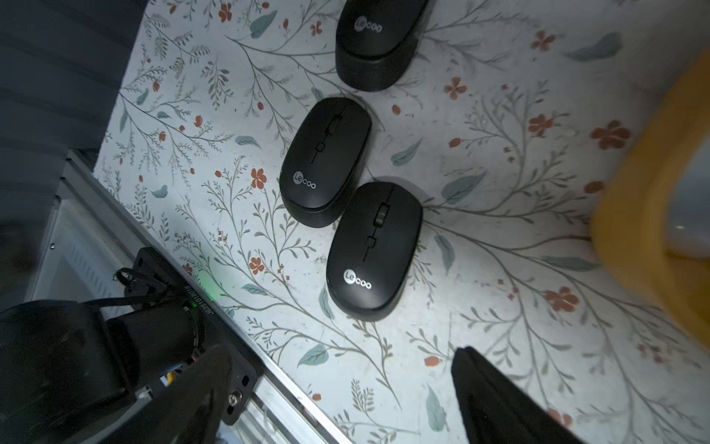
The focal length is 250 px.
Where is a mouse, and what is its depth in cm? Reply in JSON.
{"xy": [373, 245], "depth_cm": 17.1}
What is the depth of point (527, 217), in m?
0.163
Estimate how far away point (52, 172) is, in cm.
35.0
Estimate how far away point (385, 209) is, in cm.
17.5
